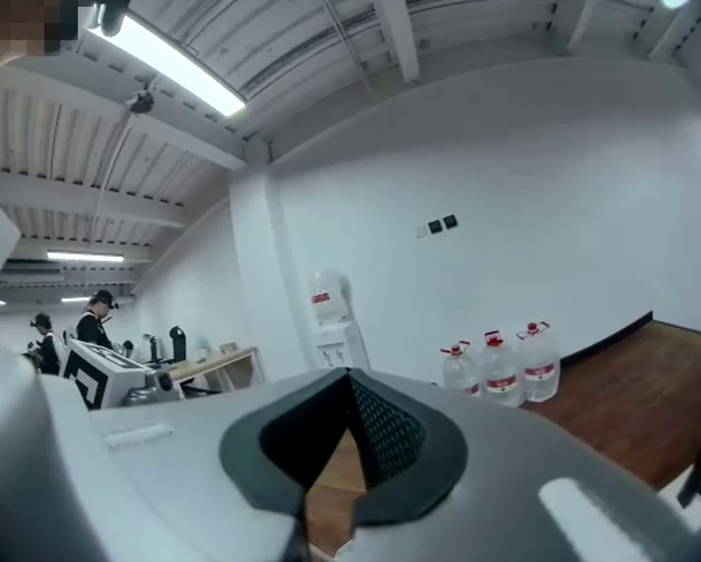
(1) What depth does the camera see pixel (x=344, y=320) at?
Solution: Looks like 165.7 cm.
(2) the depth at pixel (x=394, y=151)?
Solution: Close to 152.2 cm.
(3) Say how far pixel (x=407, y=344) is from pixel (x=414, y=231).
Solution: Straight line: 91.4 cm.
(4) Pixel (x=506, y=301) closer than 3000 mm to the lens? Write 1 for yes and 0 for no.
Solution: 1
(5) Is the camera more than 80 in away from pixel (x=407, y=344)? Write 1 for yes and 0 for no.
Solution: 0
